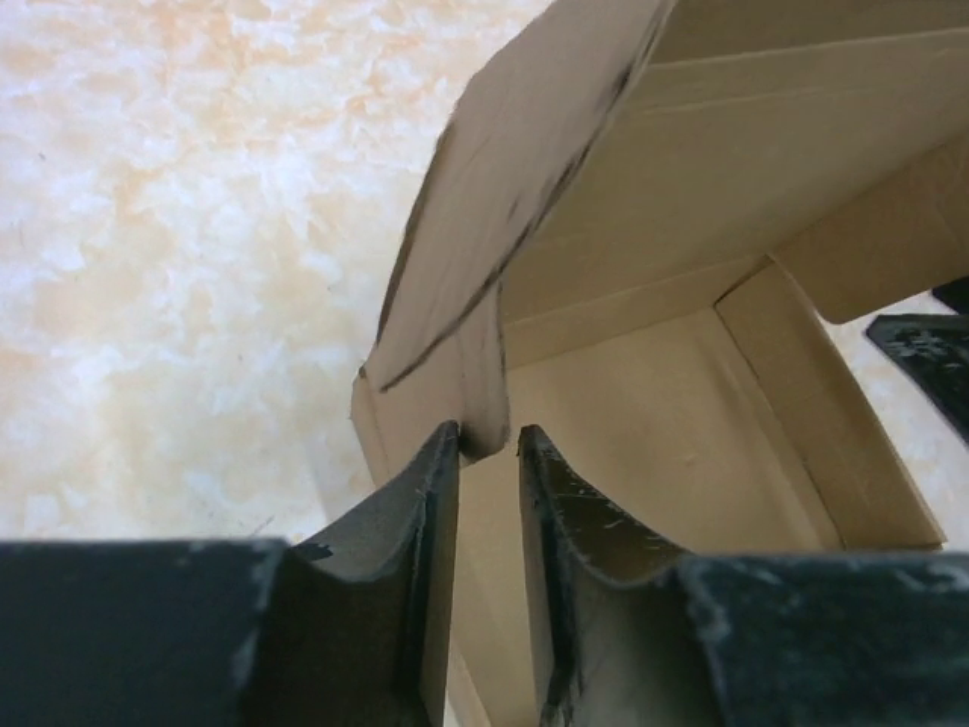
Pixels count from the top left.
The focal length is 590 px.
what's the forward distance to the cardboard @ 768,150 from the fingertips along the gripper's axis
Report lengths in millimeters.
Estimated 112 millimeters.
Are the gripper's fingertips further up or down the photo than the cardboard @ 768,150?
In the photo, the gripper's fingertips appear further down.
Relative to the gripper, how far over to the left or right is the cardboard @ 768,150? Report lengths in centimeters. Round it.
Approximately 10 centimeters right.
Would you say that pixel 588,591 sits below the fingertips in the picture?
Yes.
